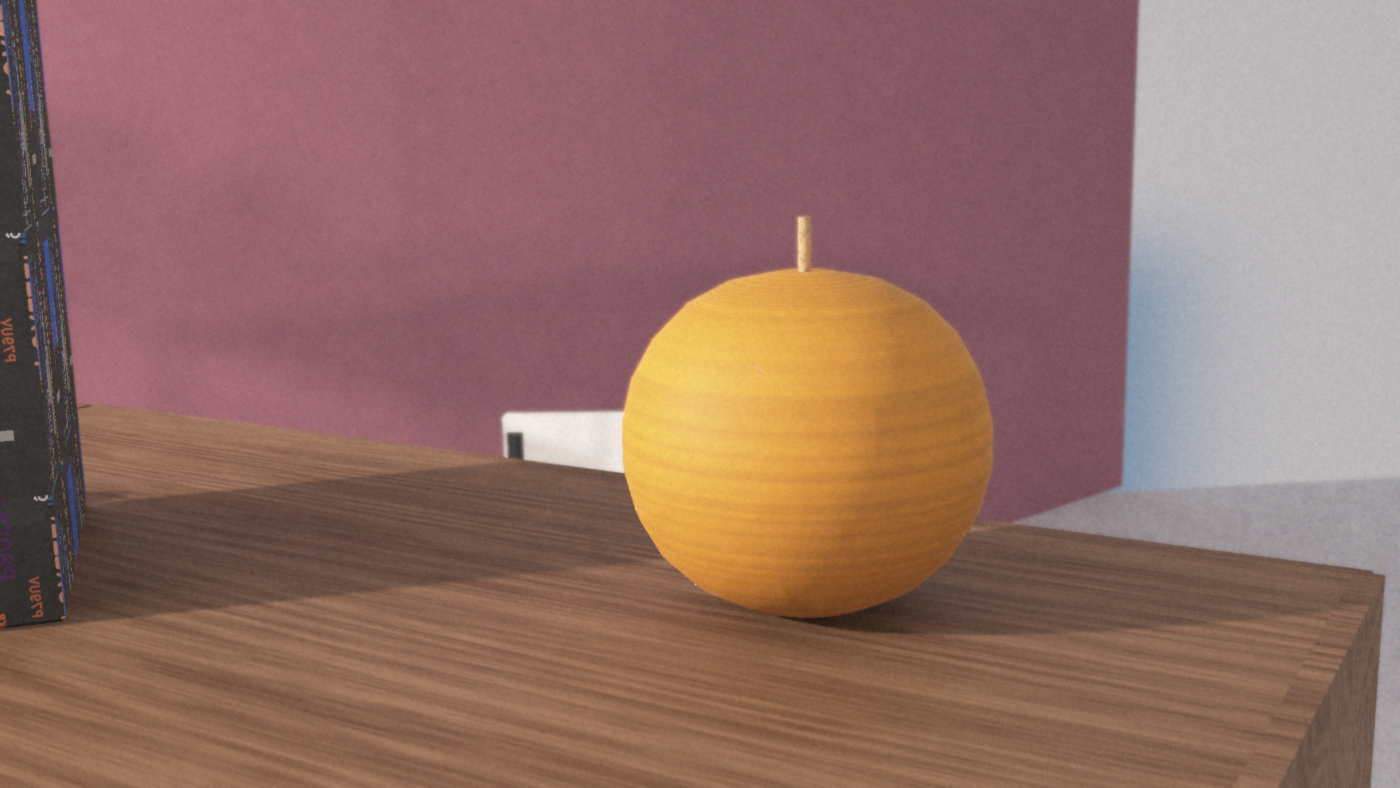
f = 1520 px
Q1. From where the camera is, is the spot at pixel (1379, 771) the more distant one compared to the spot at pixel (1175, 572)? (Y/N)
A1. Y.

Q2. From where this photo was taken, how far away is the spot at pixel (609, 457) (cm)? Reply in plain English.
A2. The depth is 258.9 centimetres.

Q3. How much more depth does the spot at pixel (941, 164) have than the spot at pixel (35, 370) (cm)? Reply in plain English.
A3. Approximately 416.7 centimetres.

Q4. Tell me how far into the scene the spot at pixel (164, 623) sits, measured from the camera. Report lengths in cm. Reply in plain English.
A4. Around 29.5 centimetres.

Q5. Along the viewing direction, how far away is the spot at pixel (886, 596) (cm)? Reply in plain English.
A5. It's about 27.8 centimetres away.

